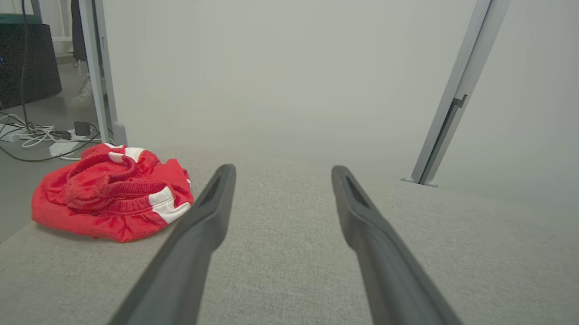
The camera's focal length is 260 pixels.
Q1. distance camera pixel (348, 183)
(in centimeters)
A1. 9.3 cm

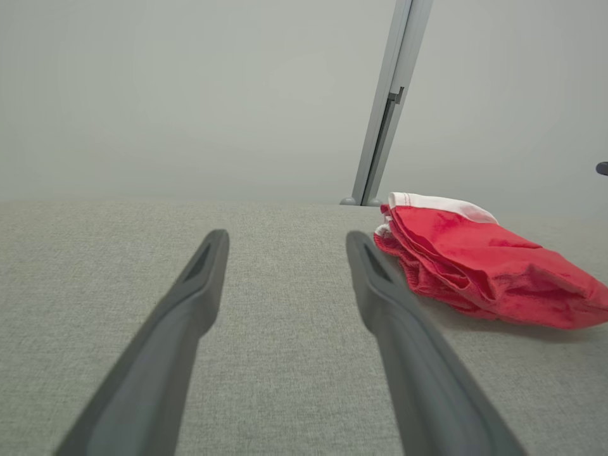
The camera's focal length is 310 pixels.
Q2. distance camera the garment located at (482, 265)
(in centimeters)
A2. 26.0 cm

